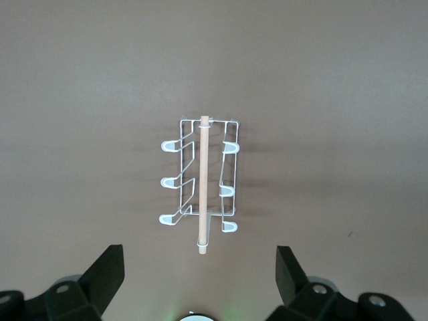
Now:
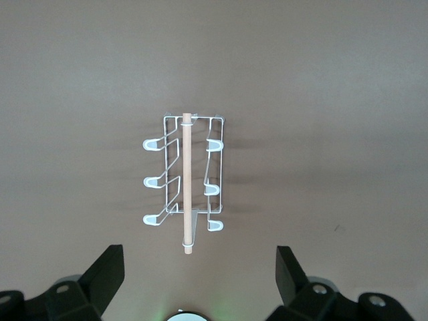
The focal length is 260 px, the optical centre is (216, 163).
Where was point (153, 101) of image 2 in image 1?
[170, 105]
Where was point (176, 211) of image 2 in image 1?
[190, 213]
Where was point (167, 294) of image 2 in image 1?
[179, 295]
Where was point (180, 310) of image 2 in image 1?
[191, 312]
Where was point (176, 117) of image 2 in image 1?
[192, 120]
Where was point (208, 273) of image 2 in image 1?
[220, 275]
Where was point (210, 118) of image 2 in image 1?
[225, 121]
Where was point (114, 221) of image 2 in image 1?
[129, 221]
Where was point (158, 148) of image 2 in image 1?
[175, 149]
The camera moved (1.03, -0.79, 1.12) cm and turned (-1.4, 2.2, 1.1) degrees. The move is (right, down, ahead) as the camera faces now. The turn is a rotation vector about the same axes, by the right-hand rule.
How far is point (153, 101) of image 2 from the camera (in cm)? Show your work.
Match in image 1: (170, 105)
Lens distortion: small
Without the rotation = (170, 105) rotated by (1.4, -2.2, -1.1) degrees = (158, 99)
Shift in x = 158 - 153 = 5 px, too small to triangulate
Depth by eye ~ 57.8 cm
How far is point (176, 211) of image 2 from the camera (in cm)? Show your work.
Match in image 1: (190, 213)
Lens distortion: small
Without the rotation = (190, 213) rotated by (1.4, -2.2, -1.1) degrees = (181, 207)
Shift in x = 181 - 176 = 5 px, too small to triangulate
Depth by eye ~ 62.8 cm
